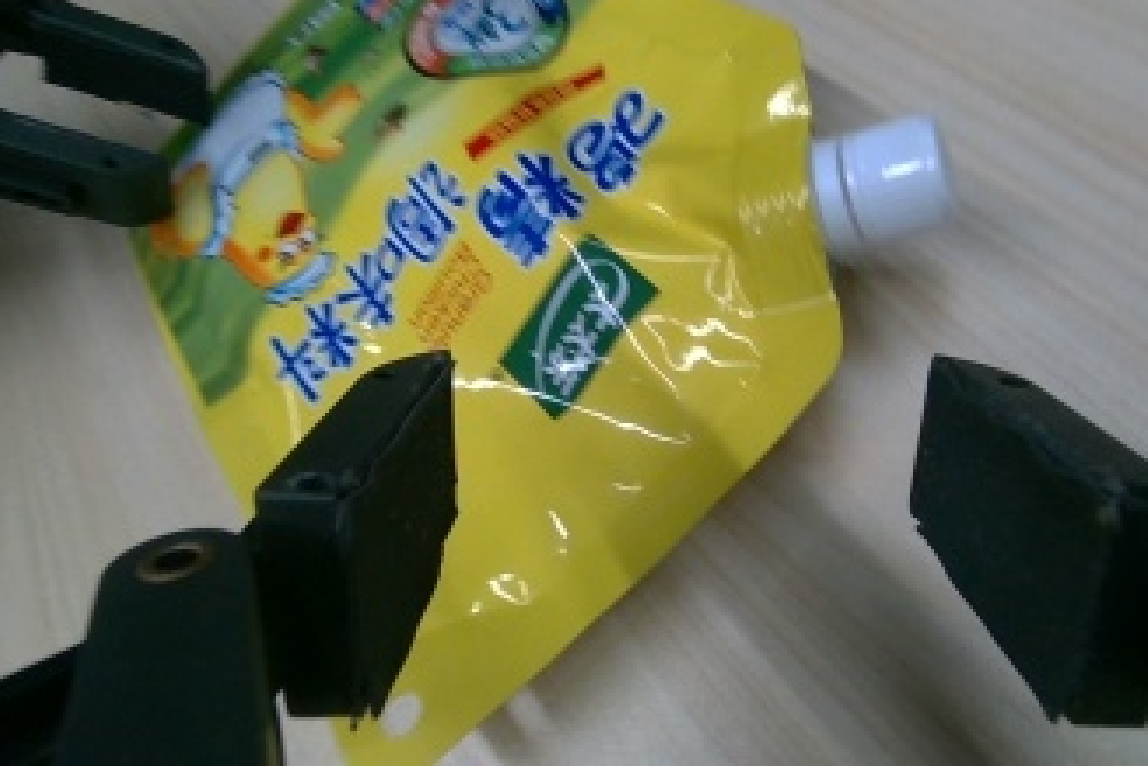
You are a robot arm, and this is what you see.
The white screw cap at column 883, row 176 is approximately 2.4 cm in width.
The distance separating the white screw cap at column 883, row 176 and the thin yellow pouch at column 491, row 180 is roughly 7.8 cm.
